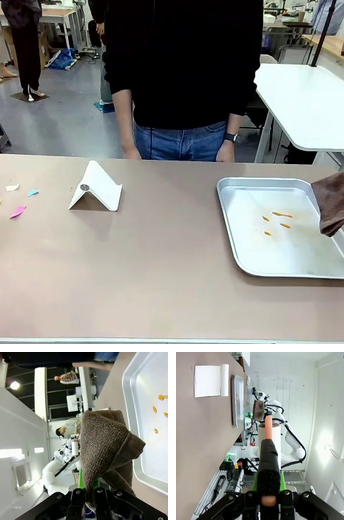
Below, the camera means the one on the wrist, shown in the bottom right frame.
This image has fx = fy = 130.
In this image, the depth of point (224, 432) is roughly 26 inches.
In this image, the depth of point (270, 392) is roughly 148 inches.
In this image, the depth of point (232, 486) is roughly 46 inches.
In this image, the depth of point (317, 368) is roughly 127 inches.
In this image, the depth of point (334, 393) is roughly 99 inches.
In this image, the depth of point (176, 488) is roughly 10 inches.
